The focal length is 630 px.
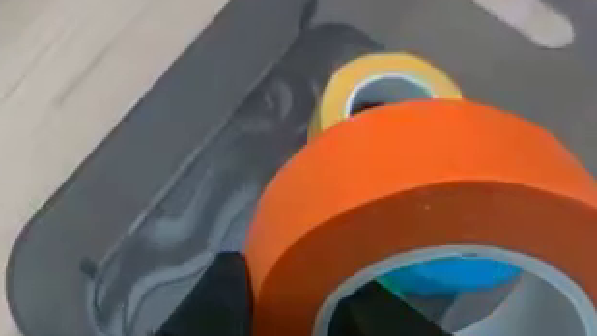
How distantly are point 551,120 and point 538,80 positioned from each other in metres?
0.02

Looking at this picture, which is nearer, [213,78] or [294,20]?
[213,78]

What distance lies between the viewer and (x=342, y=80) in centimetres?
25.2

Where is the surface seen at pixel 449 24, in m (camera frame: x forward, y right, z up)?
(0.262, 0.060, 0.058)

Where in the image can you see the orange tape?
(458, 267)

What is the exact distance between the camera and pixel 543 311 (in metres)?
0.11

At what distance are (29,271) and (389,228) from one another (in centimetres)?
11.4

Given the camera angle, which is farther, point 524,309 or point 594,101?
point 594,101

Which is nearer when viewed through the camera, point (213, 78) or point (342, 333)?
point (342, 333)

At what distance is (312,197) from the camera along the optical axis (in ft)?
0.29

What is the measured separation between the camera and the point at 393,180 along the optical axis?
0.08m

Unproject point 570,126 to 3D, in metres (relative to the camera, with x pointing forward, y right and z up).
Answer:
(0.251, 0.102, 0.016)

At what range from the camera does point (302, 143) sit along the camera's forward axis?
27.0 centimetres

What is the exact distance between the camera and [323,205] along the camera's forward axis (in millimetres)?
86

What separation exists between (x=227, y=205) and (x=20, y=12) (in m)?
0.13

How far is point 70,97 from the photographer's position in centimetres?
25.6

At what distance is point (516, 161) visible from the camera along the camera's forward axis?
90 mm

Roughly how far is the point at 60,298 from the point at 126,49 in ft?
0.45
